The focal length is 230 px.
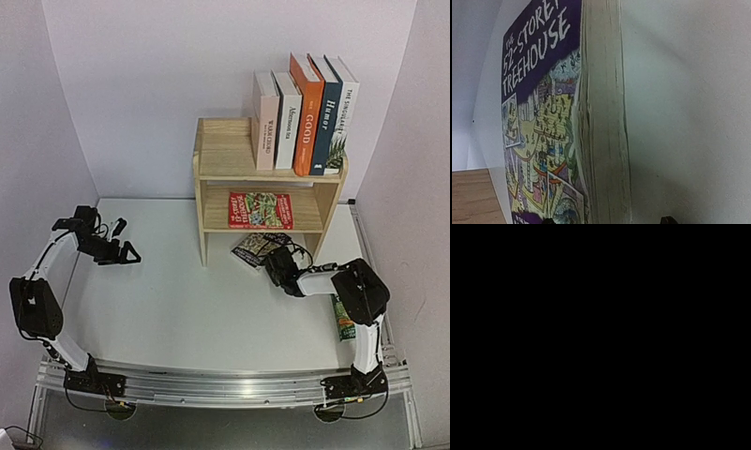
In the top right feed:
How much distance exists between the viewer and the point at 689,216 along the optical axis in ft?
0.28

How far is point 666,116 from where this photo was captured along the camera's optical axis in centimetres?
9.6

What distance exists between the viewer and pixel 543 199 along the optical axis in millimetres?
126

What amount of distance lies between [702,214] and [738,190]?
19 mm

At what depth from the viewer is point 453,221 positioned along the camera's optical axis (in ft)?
0.75

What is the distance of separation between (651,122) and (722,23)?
54mm

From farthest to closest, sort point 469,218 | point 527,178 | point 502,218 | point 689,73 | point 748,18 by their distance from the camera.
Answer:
1. point 502,218
2. point 469,218
3. point 527,178
4. point 689,73
5. point 748,18

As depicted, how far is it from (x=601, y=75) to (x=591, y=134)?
2.7 centimetres

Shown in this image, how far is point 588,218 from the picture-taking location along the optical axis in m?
0.09

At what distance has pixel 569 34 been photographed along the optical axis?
0.10 m

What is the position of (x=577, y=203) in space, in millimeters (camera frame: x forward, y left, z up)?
(98, 11, -42)

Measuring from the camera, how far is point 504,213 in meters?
0.27

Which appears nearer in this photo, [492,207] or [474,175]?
[492,207]

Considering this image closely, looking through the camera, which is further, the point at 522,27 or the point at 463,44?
the point at 463,44

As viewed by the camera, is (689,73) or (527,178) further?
(527,178)

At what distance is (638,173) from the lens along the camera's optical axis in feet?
0.35

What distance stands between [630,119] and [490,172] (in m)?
0.29

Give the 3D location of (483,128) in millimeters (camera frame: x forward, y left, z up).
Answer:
(334, 192, -26)

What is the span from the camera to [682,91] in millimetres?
90

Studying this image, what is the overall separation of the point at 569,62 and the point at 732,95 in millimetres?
71

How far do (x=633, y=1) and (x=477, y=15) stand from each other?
29.9 centimetres

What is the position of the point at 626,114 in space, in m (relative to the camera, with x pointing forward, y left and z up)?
(0.113, -0.012, -0.001)

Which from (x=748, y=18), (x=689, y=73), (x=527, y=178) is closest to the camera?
(x=748, y=18)
